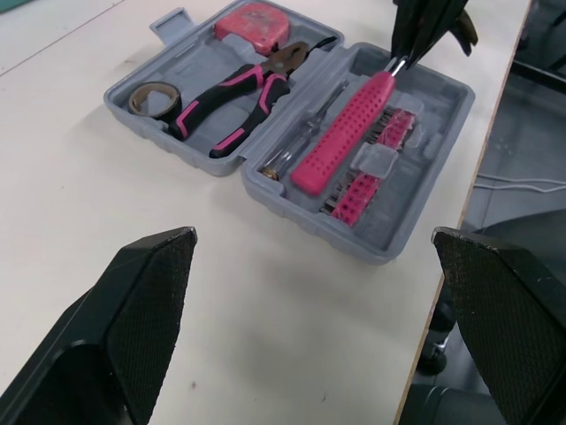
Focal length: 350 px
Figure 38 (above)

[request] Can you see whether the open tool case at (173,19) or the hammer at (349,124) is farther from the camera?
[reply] The open tool case.
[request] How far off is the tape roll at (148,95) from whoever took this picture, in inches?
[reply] ~11.2 inches.
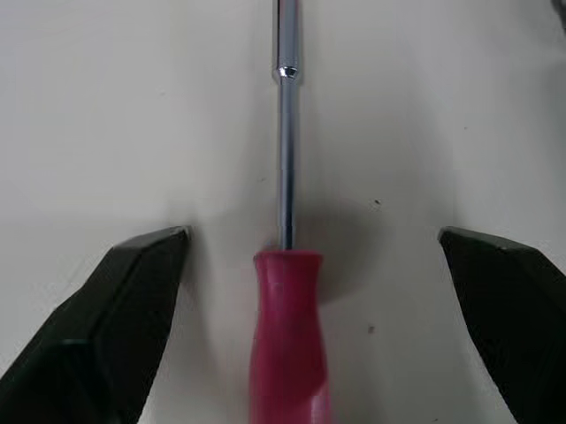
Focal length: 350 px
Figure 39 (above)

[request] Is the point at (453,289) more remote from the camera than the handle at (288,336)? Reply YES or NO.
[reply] YES.
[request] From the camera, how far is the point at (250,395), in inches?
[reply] ~3.6 inches.
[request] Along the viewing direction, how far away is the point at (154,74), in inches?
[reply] ~4.2 inches.
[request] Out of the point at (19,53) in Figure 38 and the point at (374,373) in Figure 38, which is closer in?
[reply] The point at (374,373) in Figure 38.
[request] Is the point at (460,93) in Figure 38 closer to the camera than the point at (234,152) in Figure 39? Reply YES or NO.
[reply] NO.
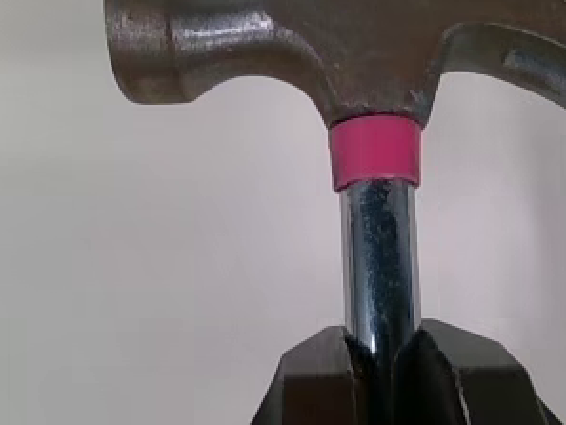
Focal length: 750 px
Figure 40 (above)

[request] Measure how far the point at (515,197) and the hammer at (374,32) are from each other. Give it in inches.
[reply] ~3.1 inches.
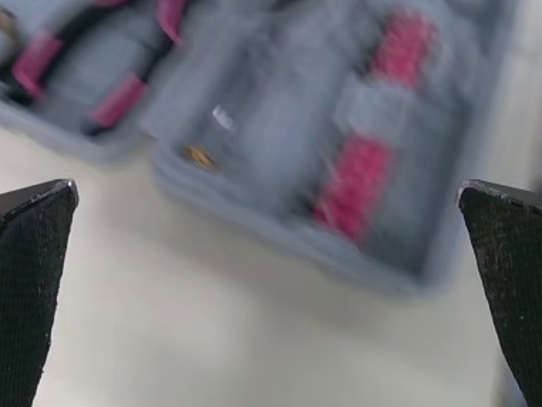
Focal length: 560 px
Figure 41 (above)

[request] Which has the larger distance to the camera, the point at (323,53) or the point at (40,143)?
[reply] The point at (323,53).
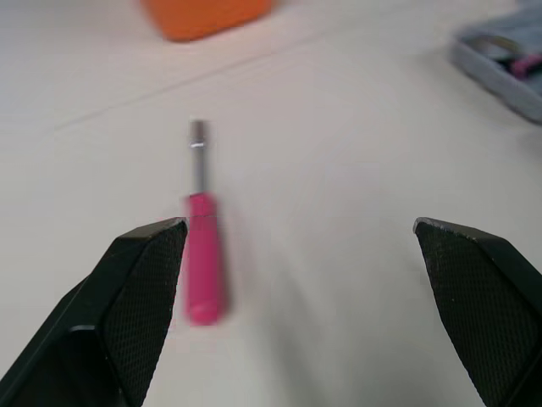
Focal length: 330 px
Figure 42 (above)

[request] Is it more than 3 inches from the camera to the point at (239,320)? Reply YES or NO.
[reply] YES.
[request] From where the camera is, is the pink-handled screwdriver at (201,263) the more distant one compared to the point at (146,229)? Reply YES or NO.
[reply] YES.
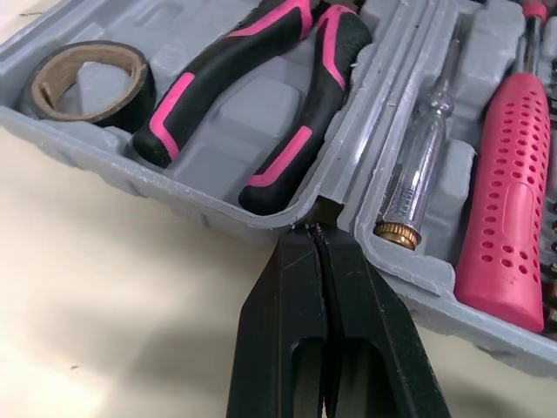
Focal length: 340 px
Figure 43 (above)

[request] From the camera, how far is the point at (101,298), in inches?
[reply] ~3.9 inches.
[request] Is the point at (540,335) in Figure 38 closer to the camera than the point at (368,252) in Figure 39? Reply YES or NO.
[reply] YES.
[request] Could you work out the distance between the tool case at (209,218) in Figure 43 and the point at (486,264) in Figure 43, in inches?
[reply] ~3.1 inches.
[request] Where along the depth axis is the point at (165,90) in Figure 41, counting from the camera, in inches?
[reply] ~9.0 inches.
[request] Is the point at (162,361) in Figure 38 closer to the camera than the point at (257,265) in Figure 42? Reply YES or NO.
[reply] YES.
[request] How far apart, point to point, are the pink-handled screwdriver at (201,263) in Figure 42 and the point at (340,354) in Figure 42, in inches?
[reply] ~3.3 inches.
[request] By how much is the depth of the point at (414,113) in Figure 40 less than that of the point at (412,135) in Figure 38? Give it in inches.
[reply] 7.1 inches.
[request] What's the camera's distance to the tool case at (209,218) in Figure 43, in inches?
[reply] ~4.0 inches.
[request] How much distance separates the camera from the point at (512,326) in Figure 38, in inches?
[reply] ~2.7 inches.
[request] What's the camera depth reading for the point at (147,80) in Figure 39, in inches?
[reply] ~4.2 inches.
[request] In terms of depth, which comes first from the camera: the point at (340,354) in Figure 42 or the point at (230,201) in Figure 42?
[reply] The point at (340,354) in Figure 42.
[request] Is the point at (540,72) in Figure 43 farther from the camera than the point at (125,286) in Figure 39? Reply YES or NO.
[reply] YES.
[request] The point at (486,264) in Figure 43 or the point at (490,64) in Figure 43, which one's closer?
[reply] The point at (486,264) in Figure 43.
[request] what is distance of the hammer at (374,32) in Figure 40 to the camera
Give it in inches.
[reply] ~4.0 inches.
